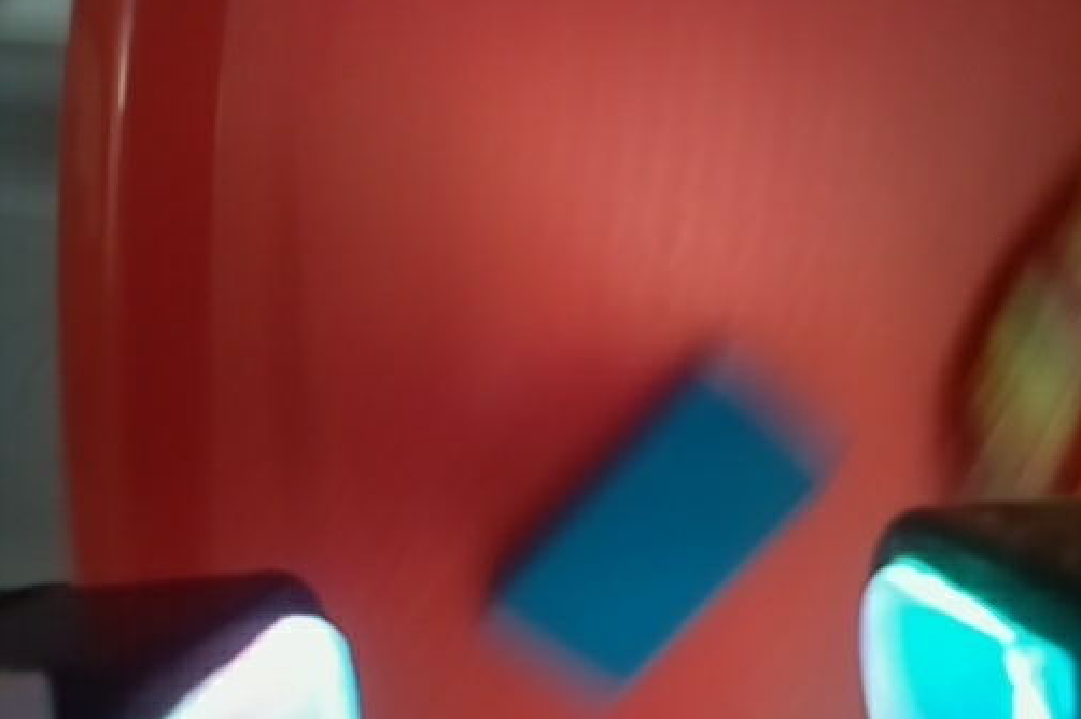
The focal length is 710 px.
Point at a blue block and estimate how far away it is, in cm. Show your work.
Pixel: (711, 476)
Opposite edges: (548, 647), (769, 418)
Size in the image = sqrt((769 - 548)**2 + (647 - 418)**2) = 318 px
Actual size ~ 5.7 cm
Depth = focal length * actual size / size in the image = 710 * 5.7 / 318 = 12.7 cm
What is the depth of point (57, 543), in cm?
12.6
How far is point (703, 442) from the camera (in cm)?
12.5
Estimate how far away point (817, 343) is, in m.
0.130
